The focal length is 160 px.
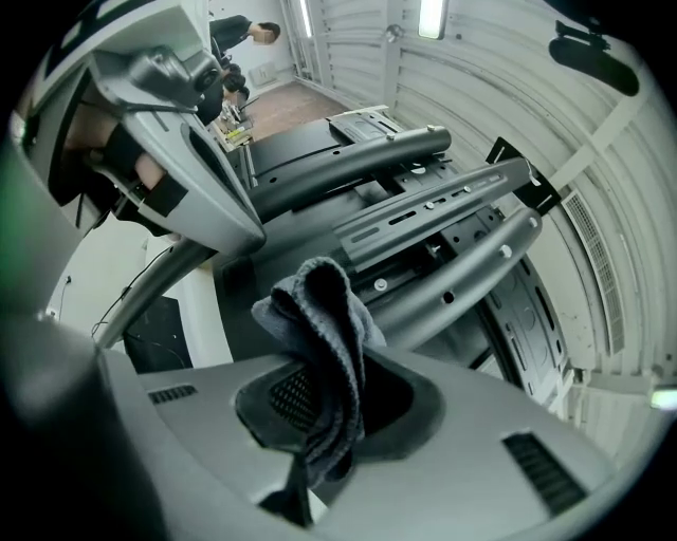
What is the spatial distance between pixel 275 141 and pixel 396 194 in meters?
0.508

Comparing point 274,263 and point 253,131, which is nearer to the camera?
point 274,263

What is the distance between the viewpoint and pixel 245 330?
0.207 metres

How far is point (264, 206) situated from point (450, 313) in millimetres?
229

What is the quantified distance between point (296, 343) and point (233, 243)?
68 millimetres

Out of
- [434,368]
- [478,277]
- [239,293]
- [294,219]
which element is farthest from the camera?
[294,219]

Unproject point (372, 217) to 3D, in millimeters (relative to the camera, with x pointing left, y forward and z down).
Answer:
(-41, 203, -67)

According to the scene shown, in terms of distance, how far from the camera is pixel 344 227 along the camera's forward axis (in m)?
0.201

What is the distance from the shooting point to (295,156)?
0.394m

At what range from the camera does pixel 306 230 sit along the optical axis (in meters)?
0.262

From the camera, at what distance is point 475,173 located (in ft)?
0.720

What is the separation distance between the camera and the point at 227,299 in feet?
0.731

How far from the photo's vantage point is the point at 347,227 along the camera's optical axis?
20.1 cm

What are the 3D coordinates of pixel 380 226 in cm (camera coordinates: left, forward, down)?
(-4.9, 19.9, -5.3)

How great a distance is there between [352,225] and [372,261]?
5.4cm

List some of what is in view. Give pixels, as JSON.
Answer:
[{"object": "person", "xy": [240, 35]}]

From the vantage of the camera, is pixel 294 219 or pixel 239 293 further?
pixel 294 219

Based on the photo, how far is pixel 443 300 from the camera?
12.0 centimetres
